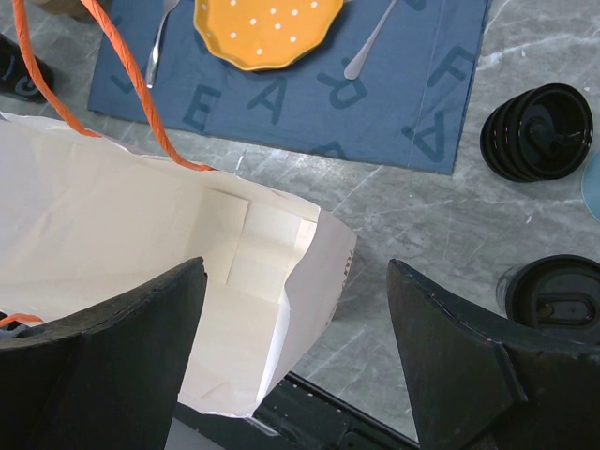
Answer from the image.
- Estimate depth: the paper bag at pixel (112, 244).
A: 335mm
B: 70mm
C: 199mm
D: 118mm
- A
- How much distance separates the camera from the surface at (560, 128)?
A: 170mm
B: 363mm
- B
- depth of the surface at (54, 236)
A: 584mm
B: 130mm
C: 61mm
D: 275mm
- D
- Looking at this photo, what's the depth of the surface at (520, 252)?
A: 400mm
B: 186mm
- A
- Say the depth of the surface at (412, 86).
A: 45mm
B: 95mm
C: 430mm
D: 203mm
- C
- Is the camera more than 700mm away from the surface at (452, 193)?
A: Yes
B: No
- B
- How far is the paper bag at pixel (112, 244) from the surface at (520, 252)?
A: 417mm
B: 247mm
- A
